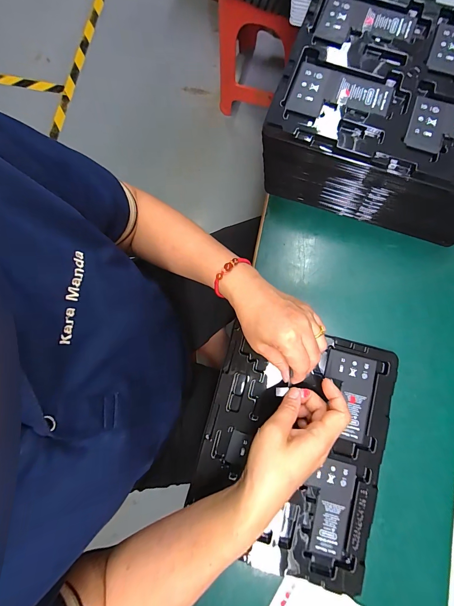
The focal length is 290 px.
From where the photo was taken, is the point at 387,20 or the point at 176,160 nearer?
the point at 387,20

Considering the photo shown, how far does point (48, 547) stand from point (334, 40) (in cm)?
51.5

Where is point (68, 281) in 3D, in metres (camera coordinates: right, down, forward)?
(-0.118, -0.020, 0.241)

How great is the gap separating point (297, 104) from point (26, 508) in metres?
0.399

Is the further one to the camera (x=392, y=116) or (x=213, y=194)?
(x=213, y=194)

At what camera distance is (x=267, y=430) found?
0.965 feet

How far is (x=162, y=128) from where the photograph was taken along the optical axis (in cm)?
135.1

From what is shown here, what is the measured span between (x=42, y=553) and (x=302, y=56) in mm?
482

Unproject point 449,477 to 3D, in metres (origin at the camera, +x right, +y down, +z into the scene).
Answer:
(0.279, 0.214, 0.350)

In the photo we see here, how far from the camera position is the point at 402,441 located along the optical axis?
0.356 metres

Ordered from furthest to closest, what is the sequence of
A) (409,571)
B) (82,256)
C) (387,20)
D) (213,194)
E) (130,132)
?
(213,194)
(130,132)
(409,571)
(387,20)
(82,256)

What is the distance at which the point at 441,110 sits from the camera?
0.263 metres

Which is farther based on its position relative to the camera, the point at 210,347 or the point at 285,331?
the point at 210,347

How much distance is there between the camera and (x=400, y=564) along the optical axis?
1.142ft

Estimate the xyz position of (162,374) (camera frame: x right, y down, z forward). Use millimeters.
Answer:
(-72, 80, 368)

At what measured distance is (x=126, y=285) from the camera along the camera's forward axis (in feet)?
0.960

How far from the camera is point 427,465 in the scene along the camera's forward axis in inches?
13.85

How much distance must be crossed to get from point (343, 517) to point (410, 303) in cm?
28.0

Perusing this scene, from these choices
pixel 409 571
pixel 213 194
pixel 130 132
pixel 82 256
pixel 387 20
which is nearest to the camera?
pixel 82 256

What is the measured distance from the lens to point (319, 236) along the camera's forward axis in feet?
1.307

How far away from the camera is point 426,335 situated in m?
0.369

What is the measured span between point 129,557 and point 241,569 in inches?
5.45

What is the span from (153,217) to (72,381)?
0.704 ft
